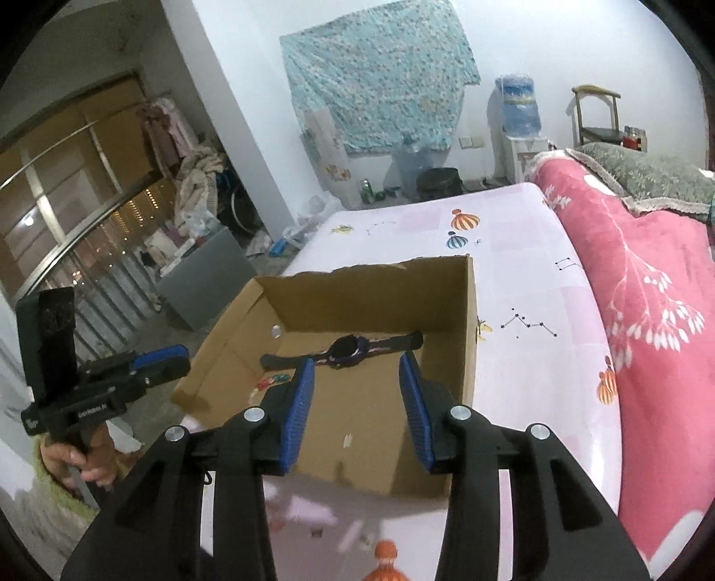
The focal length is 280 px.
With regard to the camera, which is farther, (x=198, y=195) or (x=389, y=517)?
(x=198, y=195)

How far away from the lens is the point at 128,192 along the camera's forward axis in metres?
1.72

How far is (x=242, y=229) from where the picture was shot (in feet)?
6.53

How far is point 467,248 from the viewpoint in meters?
0.44

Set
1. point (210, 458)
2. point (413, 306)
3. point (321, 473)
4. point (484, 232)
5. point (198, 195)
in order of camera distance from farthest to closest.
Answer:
1. point (198, 195)
2. point (484, 232)
3. point (413, 306)
4. point (321, 473)
5. point (210, 458)

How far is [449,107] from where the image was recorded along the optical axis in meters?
1.42

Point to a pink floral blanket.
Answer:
(644, 277)

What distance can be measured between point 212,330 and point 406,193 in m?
1.80

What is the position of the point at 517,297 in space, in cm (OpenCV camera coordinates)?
(21.6, 0.2, 32.1)

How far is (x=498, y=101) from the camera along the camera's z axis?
4.122 ft

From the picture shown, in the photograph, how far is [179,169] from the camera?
172.9cm

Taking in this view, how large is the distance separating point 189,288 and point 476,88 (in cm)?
213.9

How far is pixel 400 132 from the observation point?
5.394ft

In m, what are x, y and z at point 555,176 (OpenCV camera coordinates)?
(0.445, -0.265, 0.447)

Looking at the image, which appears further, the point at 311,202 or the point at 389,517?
the point at 311,202

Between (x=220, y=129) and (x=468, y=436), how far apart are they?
1.95 metres

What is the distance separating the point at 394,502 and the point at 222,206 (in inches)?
82.04

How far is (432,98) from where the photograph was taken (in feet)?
4.61
